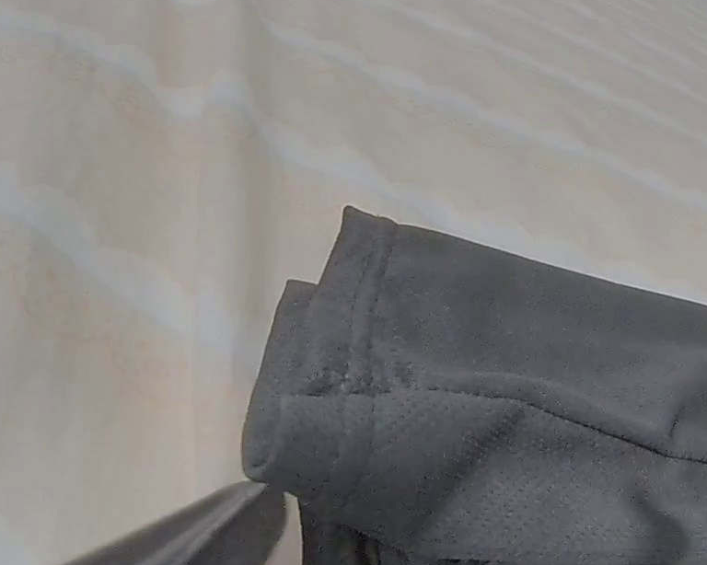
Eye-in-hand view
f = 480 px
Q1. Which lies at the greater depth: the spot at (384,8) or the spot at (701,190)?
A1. the spot at (384,8)

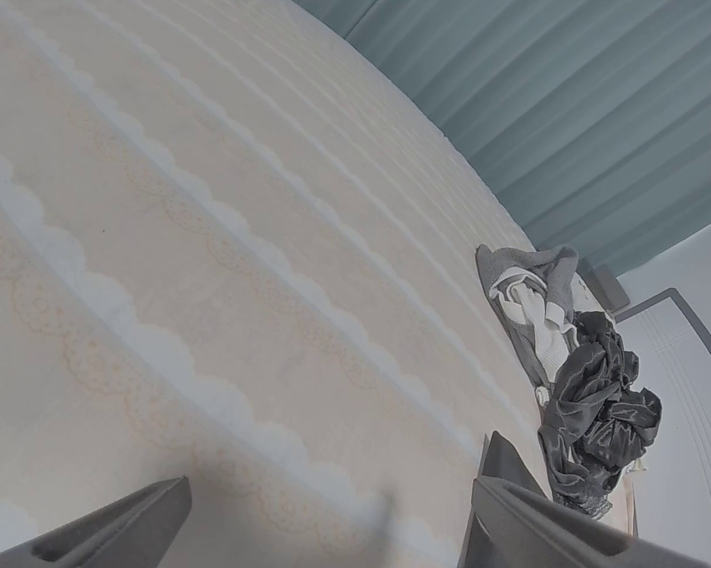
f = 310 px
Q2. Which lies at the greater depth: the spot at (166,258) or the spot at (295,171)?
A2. the spot at (295,171)

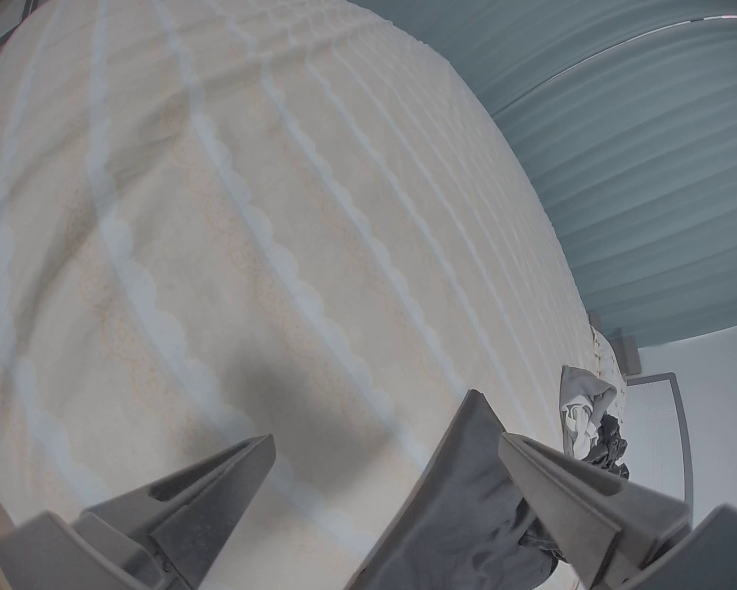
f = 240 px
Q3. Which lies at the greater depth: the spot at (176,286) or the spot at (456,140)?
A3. the spot at (456,140)

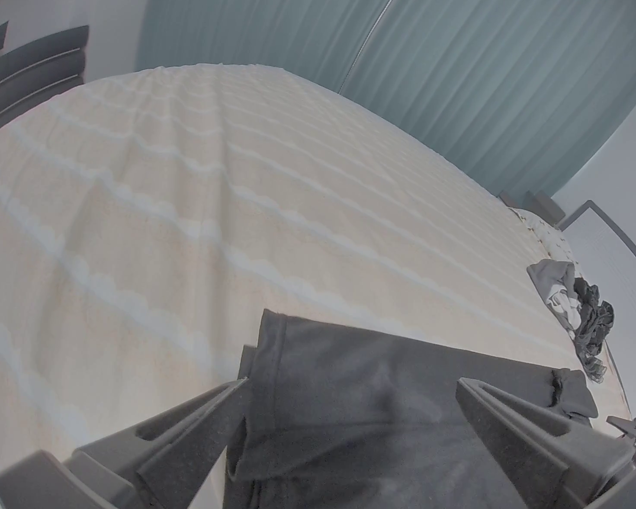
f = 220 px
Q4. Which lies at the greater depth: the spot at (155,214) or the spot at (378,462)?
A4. the spot at (155,214)

